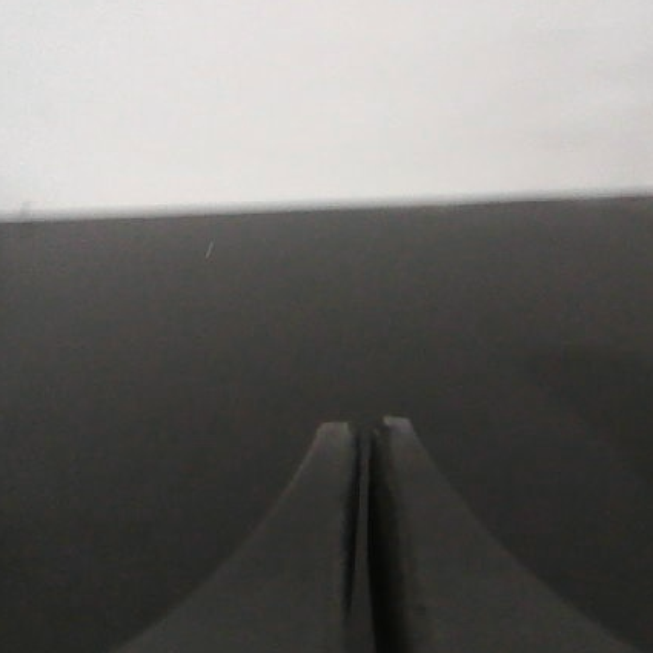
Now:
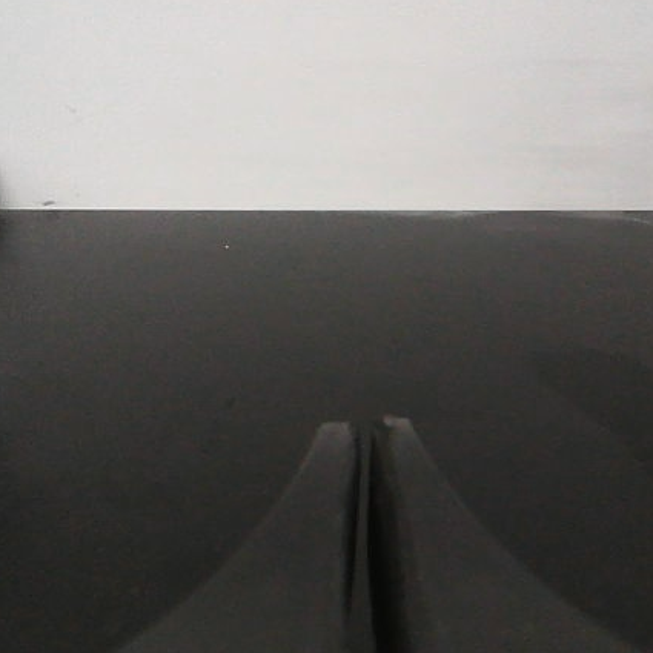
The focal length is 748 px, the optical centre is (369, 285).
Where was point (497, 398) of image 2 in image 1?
[494, 411]
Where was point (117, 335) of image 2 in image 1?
[96, 356]
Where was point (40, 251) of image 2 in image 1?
[17, 264]
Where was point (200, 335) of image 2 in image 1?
[183, 352]
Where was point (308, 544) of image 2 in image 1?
on the gripper
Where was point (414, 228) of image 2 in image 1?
[403, 223]
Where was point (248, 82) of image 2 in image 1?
[225, 77]
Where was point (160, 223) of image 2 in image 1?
[141, 228]
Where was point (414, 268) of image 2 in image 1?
[404, 267]
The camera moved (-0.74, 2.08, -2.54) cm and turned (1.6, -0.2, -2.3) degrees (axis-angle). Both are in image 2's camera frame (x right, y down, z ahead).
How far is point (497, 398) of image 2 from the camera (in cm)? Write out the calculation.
Same point in image 1: (494, 411)
Lens distortion: small
Without the rotation = (494, 411) rotated by (-1.6, 0.2, 2.3) degrees = (492, 438)
Shift in y = 438 - 398 = 40 px
Pixels from centre = 438 - 285 = 153 px
Depth = (focal length · move down - pixels from centre · move ahead) / shift = (748 · 2.08 - 153 · (-2.54)) / 40 = (1555.84 - (-388.62)) / 40 = 1944.46 / 40 = 48.6 cm
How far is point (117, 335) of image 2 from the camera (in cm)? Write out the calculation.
Same point in image 1: (96, 356)
Lens distortion: small
Without the rotation = (96, 356) rotated by (-1.6, 0.2, 2.3) degrees = (95, 366)
Shift in y = 366 - 335 = 31 px
Pixels from centre = 366 - 285 = 81 px
Depth = (focal length · move down - pixels from centre · move ahead) / shift = (748 · 2.08 - 81 · (-2.54)) / 31 = (1555.84 - (-205.74)) / 31 = 1761.58 / 31 = 56.8 cm
